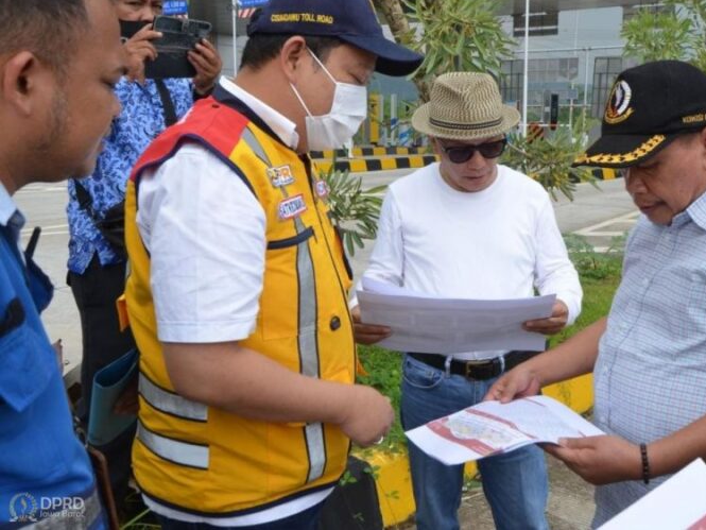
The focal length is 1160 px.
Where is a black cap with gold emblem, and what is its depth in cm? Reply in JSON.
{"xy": [654, 113], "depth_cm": 191.3}
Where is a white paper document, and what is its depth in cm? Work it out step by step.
Position in the image: (498, 429)
Opposite edges: (411, 440), (596, 427)
Span in the image = sqrt((596 - 411)^2 + (440 - 427)^2) = 185 px
Actual span ≈ 32.3 cm
Distance = focal length * actual span / span in the image = 1160 * 32.3 / 185 = 202.5 cm
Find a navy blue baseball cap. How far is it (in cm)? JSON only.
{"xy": [332, 18], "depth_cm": 191.0}
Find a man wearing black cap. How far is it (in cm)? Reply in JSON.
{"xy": [254, 275], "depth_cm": 174.6}
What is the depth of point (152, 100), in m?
2.651
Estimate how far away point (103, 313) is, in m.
2.553
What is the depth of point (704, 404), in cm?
192.0
